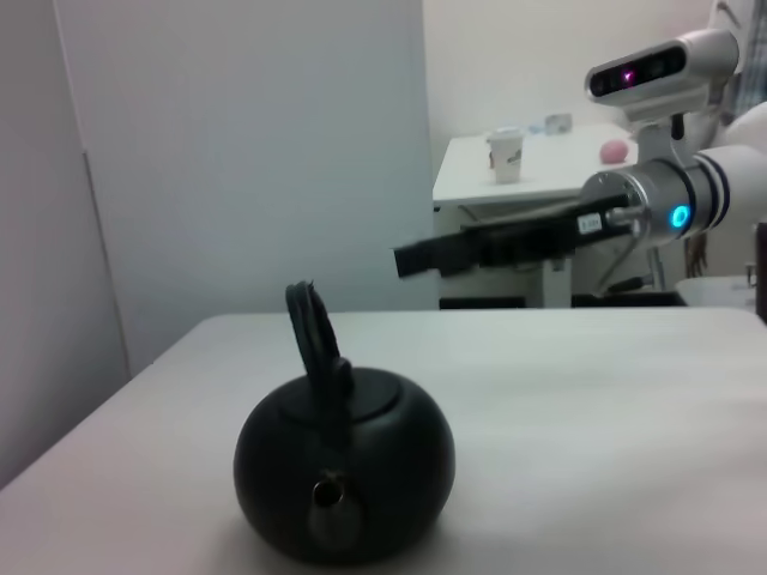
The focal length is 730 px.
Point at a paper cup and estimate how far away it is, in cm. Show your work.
Pixel: (506, 155)
Edges: (506, 129), (506, 182)
Size in pixels = 182 - 129 = 53 px
Actual size ≈ 12.7 cm
Distance from the camera = focal length · actual size / size in pixels = 730 · 12.7 / 53 = 174.9 cm
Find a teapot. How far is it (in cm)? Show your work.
Pixel: (345, 471)
Edges: (256, 406), (454, 470)
Size in pixels = √((454 - 256)² + (470 - 406)²) = 208 px
Actual size ≈ 12.2 cm
Distance from the camera = focal length · actual size / size in pixels = 730 · 12.2 / 208 = 42.8 cm
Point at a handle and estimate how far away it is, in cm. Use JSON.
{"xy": [314, 339], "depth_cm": 42.0}
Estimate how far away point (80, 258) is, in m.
0.78
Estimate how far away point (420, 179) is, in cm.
82.1
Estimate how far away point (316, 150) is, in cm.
81.0
